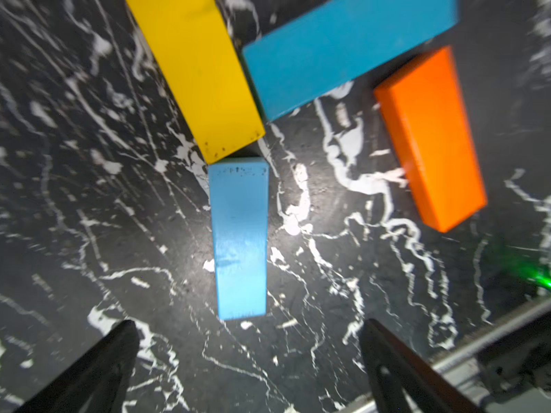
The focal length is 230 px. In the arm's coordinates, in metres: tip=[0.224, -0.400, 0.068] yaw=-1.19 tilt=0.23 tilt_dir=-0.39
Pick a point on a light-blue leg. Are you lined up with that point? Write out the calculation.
Light-blue leg: pixel (240, 239)
Going straight down, the gripper lands at: (240, 277)
Offset right in the image: about 0.000 m
Offset up in the image: about 0.022 m
Image right, in the arm's axes = (cos(yaw), sin(yaw)) = (cos(-1.19), sin(-1.19)) = (0.372, -0.928)
Image up, in the arm's axes = (-sin(yaw), cos(yaw)) = (0.928, 0.372)
Move = offset right * image right + offset up * image up = 0.000 * (0.372, -0.928) + 0.022 * (0.928, 0.372) = (0.020, 0.008) m
Goal = tip + move = (0.224, -0.400) + (0.020, 0.008) = (0.244, -0.392) m
Length of the move = sqrt(0.020^2 + 0.008^2) = 0.022 m
Lined up (within 0.02 m)? 0.022 >= 0.02, so no
